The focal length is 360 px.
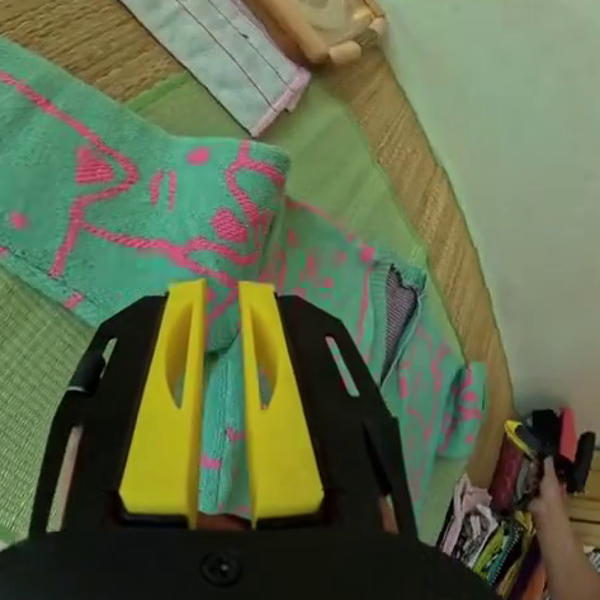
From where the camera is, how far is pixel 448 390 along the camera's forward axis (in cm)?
77.4

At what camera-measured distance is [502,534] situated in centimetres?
82.2

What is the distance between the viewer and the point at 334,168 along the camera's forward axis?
0.53 metres

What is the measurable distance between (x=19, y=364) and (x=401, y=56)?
2.888 ft

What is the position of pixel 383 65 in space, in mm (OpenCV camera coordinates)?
(207, -512, 695)

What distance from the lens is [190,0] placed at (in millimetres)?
339

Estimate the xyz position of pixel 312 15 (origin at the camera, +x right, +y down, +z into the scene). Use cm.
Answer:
(4.3, -45.7, 47.8)

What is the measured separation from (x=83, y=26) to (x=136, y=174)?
18.5 centimetres

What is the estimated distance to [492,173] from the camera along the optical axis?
80.4cm

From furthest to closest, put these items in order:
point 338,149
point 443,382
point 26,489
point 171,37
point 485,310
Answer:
point 485,310 > point 443,382 > point 338,149 > point 171,37 > point 26,489

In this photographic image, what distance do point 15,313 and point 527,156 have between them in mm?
980

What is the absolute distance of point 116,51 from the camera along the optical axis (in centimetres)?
28.6

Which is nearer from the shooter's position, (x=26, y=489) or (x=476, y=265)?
(x=26, y=489)

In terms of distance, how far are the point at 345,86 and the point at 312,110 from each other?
13.3cm

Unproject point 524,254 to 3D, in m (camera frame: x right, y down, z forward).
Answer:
(0.649, -0.126, 0.930)

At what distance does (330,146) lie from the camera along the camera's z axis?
20.84 inches

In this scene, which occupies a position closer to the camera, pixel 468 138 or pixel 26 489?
pixel 26 489

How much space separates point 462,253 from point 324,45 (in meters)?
0.66

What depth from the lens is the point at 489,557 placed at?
0.80m

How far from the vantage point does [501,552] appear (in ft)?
2.61

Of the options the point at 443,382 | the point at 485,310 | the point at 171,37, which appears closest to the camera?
the point at 171,37

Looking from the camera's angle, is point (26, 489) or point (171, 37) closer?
point (26, 489)

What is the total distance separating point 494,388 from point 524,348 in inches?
8.02
